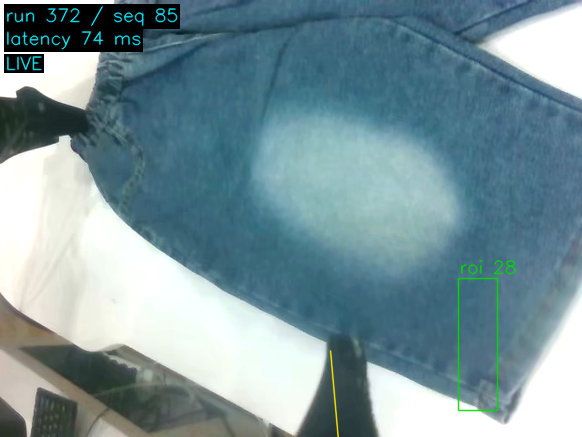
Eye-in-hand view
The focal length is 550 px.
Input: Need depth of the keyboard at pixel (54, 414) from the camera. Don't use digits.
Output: thirty-nine inches
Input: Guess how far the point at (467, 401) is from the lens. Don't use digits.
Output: thirteen inches
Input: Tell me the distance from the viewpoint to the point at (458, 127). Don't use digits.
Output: fifteen inches
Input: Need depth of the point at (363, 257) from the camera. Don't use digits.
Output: fifteen inches
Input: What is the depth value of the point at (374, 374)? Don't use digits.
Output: fifteen inches
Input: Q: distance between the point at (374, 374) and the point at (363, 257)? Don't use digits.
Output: three inches
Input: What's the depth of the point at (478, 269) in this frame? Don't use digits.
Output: fourteen inches
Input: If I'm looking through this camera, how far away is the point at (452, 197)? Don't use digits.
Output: fifteen inches
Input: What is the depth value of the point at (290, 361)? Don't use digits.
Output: sixteen inches
